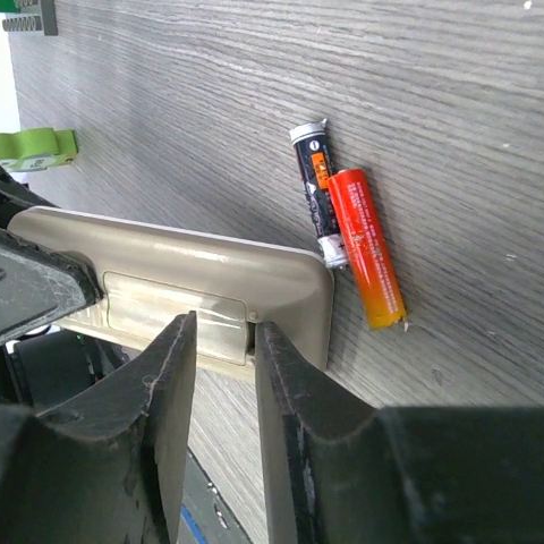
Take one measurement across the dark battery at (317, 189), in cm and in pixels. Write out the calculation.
Actual size ≈ 4.2 cm
Endpoints: (307, 124), (331, 268)
Apparent size = √((331 - 307)² + (268 - 124)²) = 146 px
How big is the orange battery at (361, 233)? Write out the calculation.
Actual size ≈ 4.3 cm
Endpoints: (342, 170), (390, 325)
Apparent size = √((390 - 342)² + (325 - 170)²) = 162 px
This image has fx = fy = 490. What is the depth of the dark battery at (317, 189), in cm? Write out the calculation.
Distance = focal length × actual size / apparent size = 490 × 4.2 / 146 = 14.1 cm
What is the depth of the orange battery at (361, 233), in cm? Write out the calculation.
Distance = focal length × actual size / apparent size = 490 × 4.3 / 162 = 13.0 cm
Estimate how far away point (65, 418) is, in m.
0.072
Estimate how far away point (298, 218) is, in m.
0.164
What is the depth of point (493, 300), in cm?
11.1
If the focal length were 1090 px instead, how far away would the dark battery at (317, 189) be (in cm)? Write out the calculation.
Distance = focal length × actual size / apparent size = 1090 × 4.2 / 146 = 31.4 cm
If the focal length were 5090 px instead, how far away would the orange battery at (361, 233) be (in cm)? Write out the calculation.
Distance = focal length × actual size / apparent size = 5090 × 4.3 / 162 = 135.1 cm
